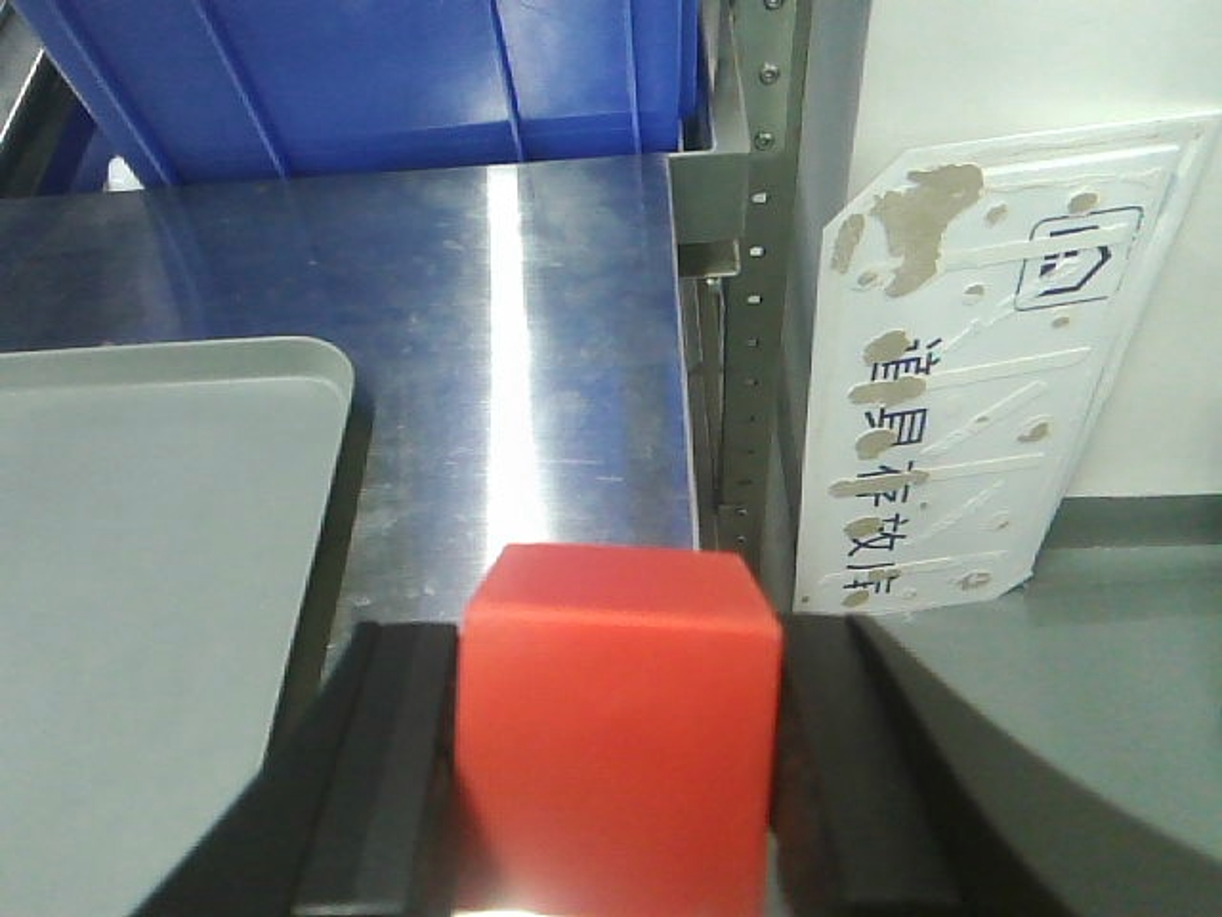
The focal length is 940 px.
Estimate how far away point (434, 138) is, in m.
0.508
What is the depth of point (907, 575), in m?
1.138
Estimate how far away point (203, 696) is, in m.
0.320
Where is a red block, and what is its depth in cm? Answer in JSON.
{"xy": [621, 667], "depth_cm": 9.2}
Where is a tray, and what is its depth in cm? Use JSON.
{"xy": [167, 469], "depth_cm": 38.4}
